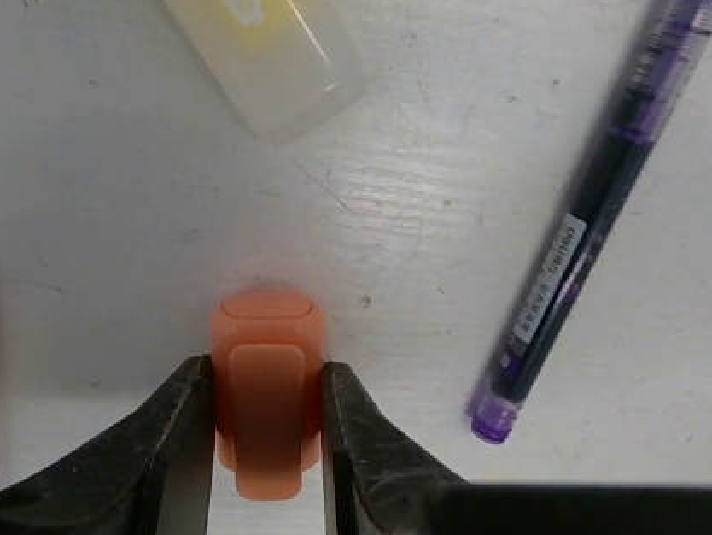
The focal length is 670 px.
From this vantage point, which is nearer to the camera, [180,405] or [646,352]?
[180,405]

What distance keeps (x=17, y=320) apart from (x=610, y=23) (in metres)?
0.134

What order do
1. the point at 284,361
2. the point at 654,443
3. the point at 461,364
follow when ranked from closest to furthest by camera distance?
the point at 284,361 → the point at 461,364 → the point at 654,443

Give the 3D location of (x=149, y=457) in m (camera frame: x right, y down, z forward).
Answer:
(-0.028, 0.026, 0.088)

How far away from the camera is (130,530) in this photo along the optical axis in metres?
0.076

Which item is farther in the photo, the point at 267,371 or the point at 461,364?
the point at 461,364

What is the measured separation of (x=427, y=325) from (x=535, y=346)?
2.4cm

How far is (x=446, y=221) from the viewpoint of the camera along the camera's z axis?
0.477 ft

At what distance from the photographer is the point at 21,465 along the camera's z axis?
156 mm

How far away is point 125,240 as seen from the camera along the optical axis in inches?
5.34

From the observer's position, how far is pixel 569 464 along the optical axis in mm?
183

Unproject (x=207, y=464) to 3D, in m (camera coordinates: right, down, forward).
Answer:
(-0.031, 0.040, 0.134)

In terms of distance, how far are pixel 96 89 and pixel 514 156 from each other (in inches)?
3.28

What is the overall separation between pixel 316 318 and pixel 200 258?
2.8cm

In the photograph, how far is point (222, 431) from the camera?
0.140 meters

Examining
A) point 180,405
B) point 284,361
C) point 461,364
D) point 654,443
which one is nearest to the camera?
point 180,405

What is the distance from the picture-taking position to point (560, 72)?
0.444ft

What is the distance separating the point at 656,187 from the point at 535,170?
28mm

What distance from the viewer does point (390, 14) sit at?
12.5cm

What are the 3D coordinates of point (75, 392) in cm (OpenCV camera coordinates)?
(-6.5, 2.9, 15.0)

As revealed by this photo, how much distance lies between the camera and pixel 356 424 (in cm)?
10.3

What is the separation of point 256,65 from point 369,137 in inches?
1.10

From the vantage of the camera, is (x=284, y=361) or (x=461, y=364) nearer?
(x=284, y=361)
